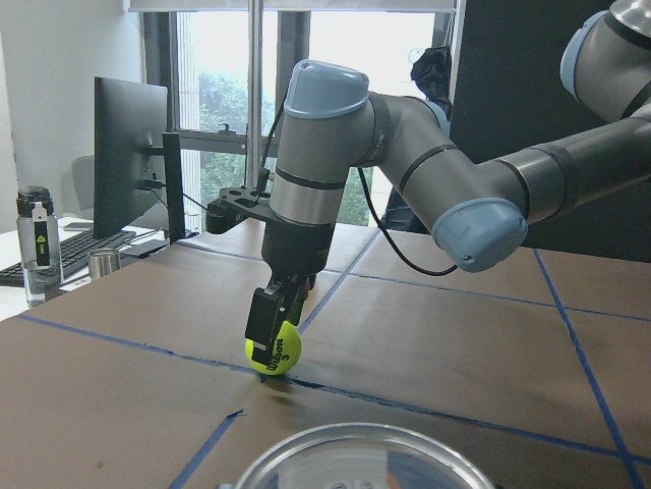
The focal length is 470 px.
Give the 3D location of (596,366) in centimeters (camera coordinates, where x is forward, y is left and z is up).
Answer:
(64.9, -37.2, -16.4)

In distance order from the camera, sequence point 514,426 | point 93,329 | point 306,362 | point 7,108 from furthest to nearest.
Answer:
1. point 7,108
2. point 93,329
3. point 306,362
4. point 514,426

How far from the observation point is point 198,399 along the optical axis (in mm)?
528

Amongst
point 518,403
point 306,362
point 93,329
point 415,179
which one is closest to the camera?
point 415,179

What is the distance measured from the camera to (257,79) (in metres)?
1.307

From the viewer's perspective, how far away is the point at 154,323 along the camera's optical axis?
0.697 metres

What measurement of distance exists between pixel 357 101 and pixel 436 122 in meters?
0.101

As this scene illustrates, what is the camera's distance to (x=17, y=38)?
6.483ft

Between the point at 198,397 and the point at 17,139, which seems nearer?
the point at 198,397

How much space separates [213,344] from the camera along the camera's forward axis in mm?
648

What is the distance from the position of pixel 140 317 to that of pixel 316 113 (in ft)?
1.507

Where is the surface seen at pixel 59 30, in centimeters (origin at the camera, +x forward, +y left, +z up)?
(217.6, 123.2, 100.3)

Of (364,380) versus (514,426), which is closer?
(514,426)

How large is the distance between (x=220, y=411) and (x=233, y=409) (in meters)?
0.014

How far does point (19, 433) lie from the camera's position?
458 millimetres

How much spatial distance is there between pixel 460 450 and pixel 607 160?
12.81 inches

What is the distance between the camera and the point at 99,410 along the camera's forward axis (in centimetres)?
50.0

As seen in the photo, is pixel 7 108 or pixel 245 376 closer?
pixel 245 376

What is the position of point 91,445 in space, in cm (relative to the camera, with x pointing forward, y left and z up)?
(44.9, 22.3, -18.9)

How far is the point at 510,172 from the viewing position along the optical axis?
0.449m

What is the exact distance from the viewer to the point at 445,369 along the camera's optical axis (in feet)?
2.031

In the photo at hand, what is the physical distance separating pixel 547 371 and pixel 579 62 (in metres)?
0.401

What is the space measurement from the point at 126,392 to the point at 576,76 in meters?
0.673
